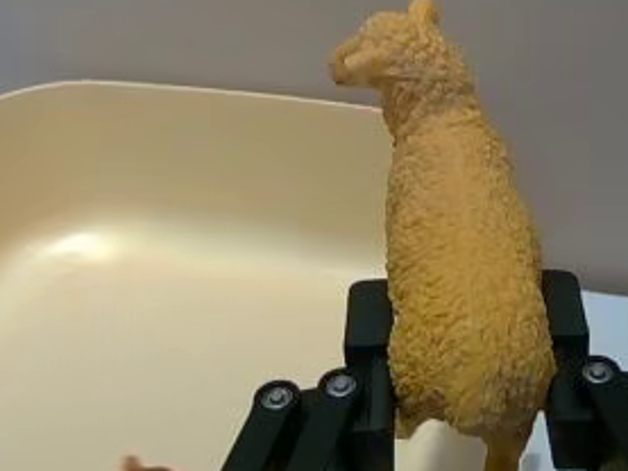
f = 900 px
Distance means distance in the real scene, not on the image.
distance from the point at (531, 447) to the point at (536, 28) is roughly 15.0 cm
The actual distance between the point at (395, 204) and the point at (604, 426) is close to 5.6 cm.
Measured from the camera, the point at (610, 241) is 36.3 cm away.
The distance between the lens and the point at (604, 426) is 14.3 cm.
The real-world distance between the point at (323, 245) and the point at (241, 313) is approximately 4.5 cm.
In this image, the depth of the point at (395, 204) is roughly 17.3 cm.
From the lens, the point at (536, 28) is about 30.7 cm away.
